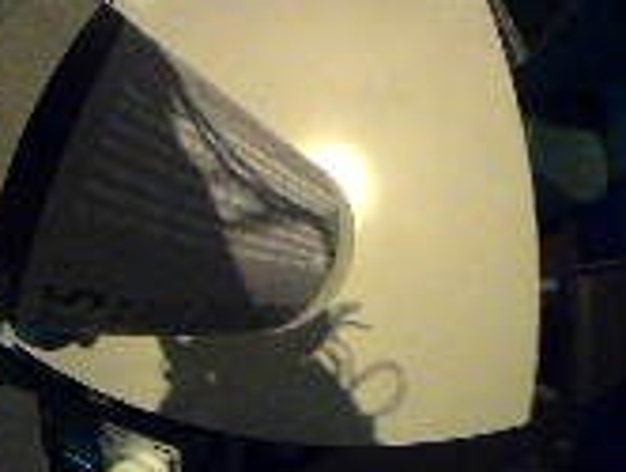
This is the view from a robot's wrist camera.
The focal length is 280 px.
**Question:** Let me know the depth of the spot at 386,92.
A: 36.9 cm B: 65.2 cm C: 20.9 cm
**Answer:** A: 36.9 cm

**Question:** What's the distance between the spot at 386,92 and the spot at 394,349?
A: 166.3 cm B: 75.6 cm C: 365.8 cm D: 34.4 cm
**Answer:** D: 34.4 cm

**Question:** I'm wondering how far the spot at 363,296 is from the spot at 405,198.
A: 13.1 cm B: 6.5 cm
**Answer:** A: 13.1 cm

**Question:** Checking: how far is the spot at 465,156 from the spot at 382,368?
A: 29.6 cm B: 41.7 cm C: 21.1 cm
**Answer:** A: 29.6 cm

